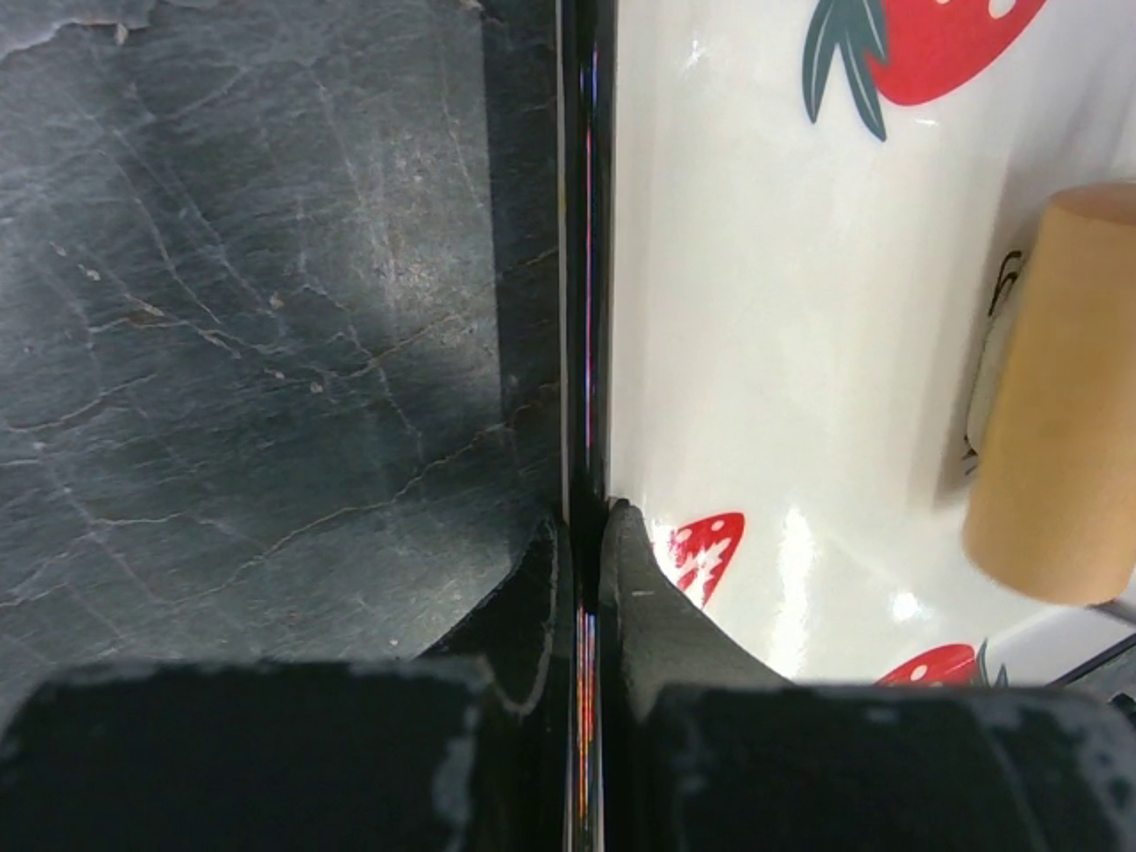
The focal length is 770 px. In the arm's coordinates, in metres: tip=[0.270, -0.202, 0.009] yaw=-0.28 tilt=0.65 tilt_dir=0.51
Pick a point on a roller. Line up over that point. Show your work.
Roller: pixel (1117, 320)
Where the gripper would land: (577, 512)
Error right in the picture ≈ 0.109 m
Error up in the picture ≈ 0.032 m
Picture right, in the arm's axes = (cos(yaw), sin(yaw)) = (cos(-0.28), sin(-0.28)) = (0.961, -0.276)
Picture up, in the arm's axes = (-sin(yaw), cos(yaw)) = (0.276, 0.961)
Move = error right × picture right + error up × picture up = 0.109 × (0.961, -0.276) + 0.032 × (0.276, 0.961) = (0.114, 0.001) m
Goal = tip + move = (0.270, -0.202) + (0.114, 0.001) = (0.384, -0.201) m
Distance to move = √(0.114² + 0.001²) = 0.114 m
Already lined up (within 0.02 m)? 0.114 ≥ 0.02, so no
